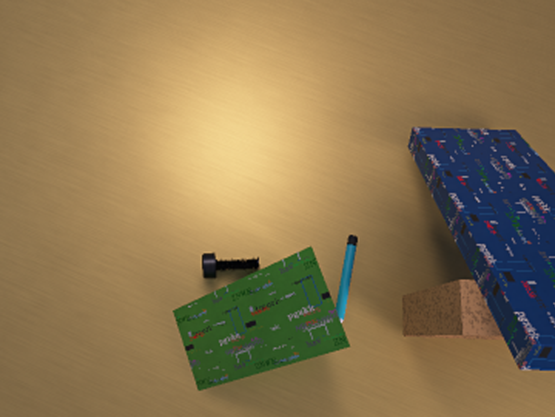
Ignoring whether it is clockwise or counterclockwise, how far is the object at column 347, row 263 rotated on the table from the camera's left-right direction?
79°
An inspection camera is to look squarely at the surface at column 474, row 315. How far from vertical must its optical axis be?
0°
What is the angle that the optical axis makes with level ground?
75°
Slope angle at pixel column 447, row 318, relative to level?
90°
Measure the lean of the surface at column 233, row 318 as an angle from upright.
48°
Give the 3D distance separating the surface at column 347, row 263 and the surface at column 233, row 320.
5 inches
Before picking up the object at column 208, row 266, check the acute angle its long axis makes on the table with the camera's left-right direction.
4°
